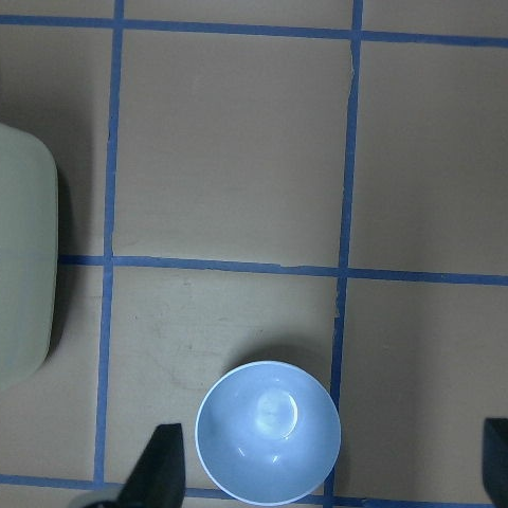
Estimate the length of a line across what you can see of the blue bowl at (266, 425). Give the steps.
Real size ≈ 13.4 cm
Opposite edges: (204, 465), (331, 401)
Size in pixels = √((331 - 204)² + (465 - 401)²) = 142 px
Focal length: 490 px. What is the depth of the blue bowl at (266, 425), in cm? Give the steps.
Depth = focal length × real size / size in pixels = 490 × 13.4 / 142 = 46.2 cm
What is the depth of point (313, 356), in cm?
50.8
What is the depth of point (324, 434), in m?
0.476
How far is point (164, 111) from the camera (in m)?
0.496
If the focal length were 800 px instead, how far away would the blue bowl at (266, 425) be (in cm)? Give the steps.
Depth = focal length × real size / size in pixels = 800 × 13.4 / 142 = 75.5 cm
